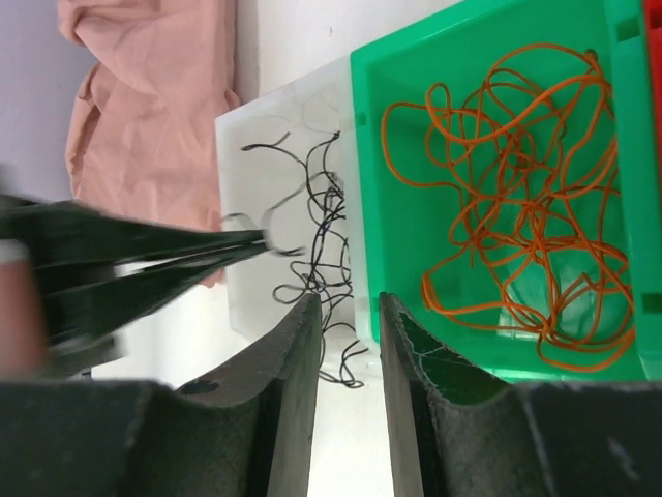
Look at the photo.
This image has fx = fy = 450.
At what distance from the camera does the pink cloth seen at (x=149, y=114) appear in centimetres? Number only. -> 50.5
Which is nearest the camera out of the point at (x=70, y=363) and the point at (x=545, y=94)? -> point at (x=70, y=363)
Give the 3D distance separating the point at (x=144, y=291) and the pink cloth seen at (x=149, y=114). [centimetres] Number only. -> 37.9
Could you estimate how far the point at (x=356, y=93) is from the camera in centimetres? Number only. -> 21.9
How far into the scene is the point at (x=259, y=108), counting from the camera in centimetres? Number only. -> 27.5
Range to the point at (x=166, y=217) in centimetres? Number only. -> 46.1
